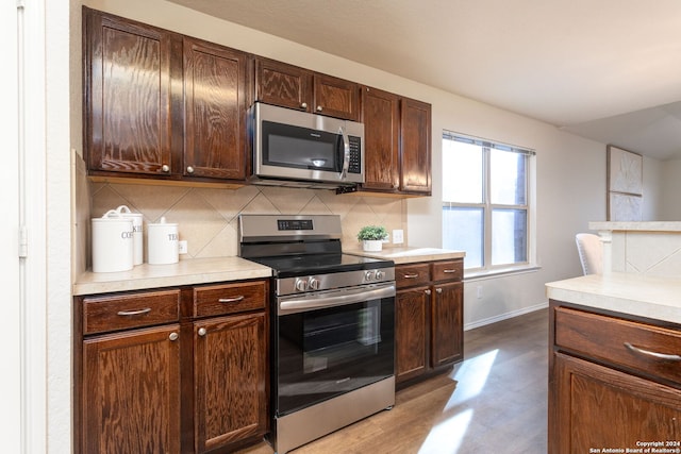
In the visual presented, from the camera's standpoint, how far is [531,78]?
3.14 m

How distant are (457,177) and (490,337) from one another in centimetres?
175

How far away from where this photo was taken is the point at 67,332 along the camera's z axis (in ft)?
3.98

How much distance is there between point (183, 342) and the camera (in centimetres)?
151

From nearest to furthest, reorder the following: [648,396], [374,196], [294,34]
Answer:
[648,396], [294,34], [374,196]

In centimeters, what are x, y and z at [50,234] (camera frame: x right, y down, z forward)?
(-106, 3, 119)

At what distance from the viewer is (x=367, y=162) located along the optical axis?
96.8 inches

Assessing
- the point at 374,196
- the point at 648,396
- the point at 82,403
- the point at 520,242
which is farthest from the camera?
the point at 520,242

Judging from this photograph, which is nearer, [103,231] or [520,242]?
[103,231]

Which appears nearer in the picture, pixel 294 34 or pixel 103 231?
pixel 103 231

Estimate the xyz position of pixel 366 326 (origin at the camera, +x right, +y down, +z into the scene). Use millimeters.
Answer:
(162, 621, 2018)

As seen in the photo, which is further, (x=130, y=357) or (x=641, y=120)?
(x=641, y=120)

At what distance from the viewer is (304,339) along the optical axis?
5.78 ft

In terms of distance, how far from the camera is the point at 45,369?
117cm

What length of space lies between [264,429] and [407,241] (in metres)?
2.00

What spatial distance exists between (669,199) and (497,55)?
721 cm

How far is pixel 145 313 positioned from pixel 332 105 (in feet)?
5.53

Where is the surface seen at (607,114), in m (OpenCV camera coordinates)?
(3.41, -1.44, 4.16)

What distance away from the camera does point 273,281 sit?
170 cm

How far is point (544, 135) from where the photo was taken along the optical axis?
14.8 feet

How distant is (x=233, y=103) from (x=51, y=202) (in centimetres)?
106

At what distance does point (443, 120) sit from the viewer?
11.2 ft

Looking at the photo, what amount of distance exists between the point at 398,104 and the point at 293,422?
91.8 inches
